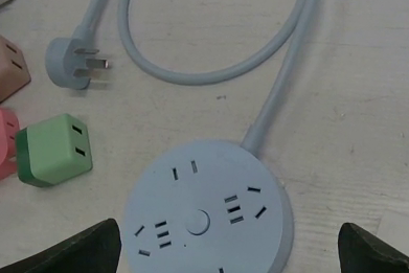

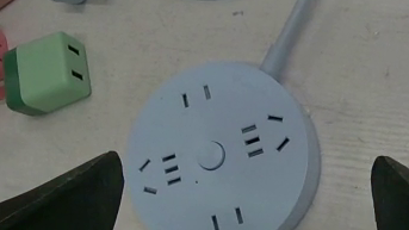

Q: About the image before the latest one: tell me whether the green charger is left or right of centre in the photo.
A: Left
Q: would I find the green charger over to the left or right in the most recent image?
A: Left
